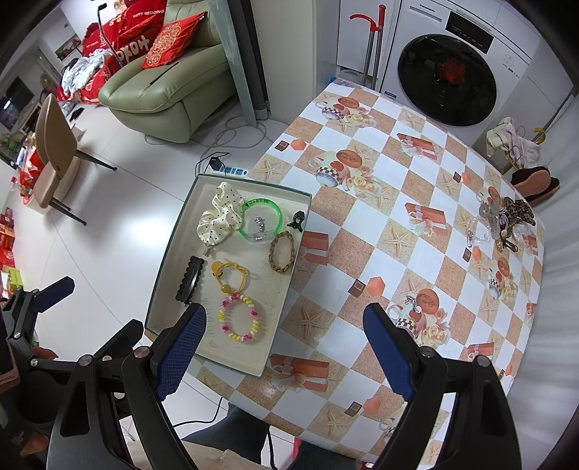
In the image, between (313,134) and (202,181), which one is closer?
(202,181)

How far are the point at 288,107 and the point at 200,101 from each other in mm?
452

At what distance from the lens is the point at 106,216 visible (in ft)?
3.549

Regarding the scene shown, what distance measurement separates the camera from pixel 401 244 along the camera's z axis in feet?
1.133

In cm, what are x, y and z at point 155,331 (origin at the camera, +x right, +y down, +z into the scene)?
(-21.2, 13.9, 30.4)

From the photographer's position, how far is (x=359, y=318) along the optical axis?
12.65 inches

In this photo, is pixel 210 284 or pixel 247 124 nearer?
pixel 210 284

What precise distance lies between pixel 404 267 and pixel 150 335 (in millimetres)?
468

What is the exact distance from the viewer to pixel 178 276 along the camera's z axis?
35.4cm

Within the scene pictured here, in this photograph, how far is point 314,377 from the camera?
11.89 inches

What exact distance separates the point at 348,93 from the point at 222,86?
76.6 cm

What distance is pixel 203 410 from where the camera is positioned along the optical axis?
77.3cm

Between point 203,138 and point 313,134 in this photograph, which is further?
point 203,138

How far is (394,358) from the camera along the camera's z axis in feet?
0.252

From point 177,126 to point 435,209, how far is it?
3.451ft

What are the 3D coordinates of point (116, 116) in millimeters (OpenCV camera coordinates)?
(-1104, -861, 962)

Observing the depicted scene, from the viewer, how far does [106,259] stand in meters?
1.007

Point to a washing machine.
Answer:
(447, 79)
